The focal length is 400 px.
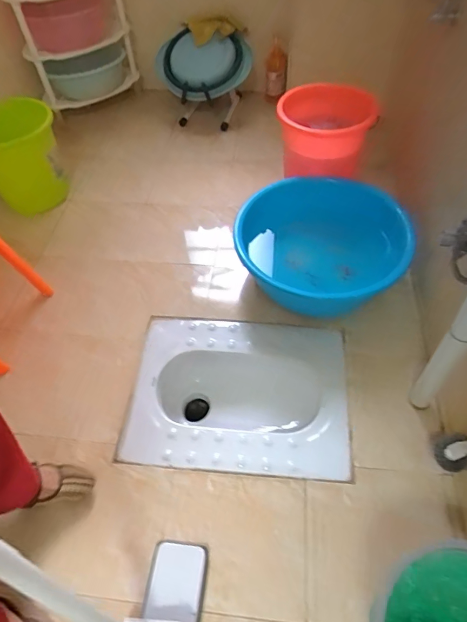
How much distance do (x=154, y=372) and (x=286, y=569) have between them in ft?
1.808

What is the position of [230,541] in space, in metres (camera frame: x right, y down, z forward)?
(-0.006, 0.475, 0.832)

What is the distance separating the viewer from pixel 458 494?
84.4cm

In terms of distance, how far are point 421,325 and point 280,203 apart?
0.584 metres

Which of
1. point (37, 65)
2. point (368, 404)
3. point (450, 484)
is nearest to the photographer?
point (450, 484)

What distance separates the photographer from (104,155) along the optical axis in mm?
1902

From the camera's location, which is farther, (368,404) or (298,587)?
(368,404)

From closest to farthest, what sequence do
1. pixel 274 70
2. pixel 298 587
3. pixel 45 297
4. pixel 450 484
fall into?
pixel 298 587, pixel 450 484, pixel 45 297, pixel 274 70

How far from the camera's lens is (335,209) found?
1267 mm

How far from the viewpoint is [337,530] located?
0.834m

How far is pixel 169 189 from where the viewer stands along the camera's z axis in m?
1.645

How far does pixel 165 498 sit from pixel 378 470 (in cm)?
47.6

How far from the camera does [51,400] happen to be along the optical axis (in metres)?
1.055

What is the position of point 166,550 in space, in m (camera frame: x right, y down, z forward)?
(-0.136, 0.486, 0.821)

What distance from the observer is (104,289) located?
4.214ft

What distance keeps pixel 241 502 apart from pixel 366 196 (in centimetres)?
90.6

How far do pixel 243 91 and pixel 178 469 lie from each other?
5.757 feet

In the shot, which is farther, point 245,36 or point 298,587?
point 245,36

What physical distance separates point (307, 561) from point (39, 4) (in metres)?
2.082

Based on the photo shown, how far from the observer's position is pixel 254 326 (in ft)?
3.853

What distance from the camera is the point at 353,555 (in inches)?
31.65

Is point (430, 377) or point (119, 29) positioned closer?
point (430, 377)

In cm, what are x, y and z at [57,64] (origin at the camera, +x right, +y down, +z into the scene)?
(-76.2, -106.6, 174.8)
